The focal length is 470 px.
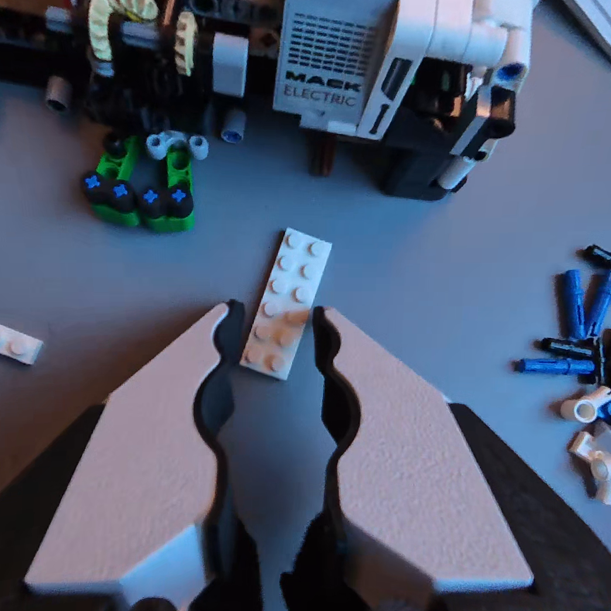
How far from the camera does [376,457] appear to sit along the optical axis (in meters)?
0.080

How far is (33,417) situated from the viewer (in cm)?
13.8

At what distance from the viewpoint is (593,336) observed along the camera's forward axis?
0.167m

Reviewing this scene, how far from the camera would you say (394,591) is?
63 mm

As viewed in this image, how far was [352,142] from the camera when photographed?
174 mm

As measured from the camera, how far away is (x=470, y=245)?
0.564ft

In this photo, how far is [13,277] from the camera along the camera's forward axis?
0.480 ft

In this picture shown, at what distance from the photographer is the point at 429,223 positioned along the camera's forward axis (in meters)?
0.172

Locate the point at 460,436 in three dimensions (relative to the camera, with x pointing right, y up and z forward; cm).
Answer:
(2.8, -2.5, 8.6)

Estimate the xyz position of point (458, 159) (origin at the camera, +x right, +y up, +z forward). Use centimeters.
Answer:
(4.5, 4.2, 15.1)

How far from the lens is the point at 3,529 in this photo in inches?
2.53

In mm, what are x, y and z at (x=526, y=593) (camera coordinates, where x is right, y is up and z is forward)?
(29, -38, 59)
